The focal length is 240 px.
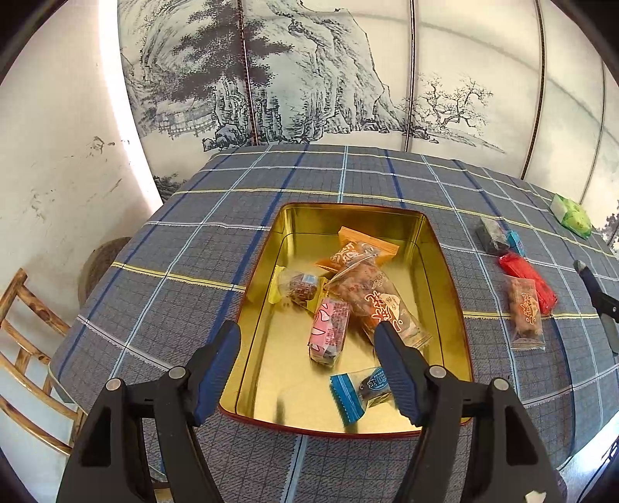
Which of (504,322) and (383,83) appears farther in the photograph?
(383,83)

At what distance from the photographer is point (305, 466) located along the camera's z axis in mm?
129

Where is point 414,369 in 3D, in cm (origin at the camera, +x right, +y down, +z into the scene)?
(3.9, 3.9, 7.5)

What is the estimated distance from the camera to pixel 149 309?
0.234 m

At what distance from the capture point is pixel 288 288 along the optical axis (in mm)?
226

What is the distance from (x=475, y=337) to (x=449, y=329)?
0.054m

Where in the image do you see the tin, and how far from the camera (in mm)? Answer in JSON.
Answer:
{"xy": [445, 279], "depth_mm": 197}

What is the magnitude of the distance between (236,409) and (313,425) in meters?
0.063

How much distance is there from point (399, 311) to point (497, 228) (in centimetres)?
24.7

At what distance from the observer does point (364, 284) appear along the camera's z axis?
0.667ft

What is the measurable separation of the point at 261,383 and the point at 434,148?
2.630 ft

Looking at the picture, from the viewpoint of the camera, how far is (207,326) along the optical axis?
219mm

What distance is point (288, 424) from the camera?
0.511 feet

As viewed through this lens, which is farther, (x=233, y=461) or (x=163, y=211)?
(x=163, y=211)

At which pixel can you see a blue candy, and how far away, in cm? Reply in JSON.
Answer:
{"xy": [358, 391], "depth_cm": 15.8}

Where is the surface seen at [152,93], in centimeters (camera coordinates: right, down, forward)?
(-54.6, -59.7, 53.7)

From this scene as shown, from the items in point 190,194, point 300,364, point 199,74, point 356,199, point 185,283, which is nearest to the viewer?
point 300,364

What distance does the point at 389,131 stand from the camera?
0.636 meters

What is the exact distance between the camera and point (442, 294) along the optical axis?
20.0 centimetres
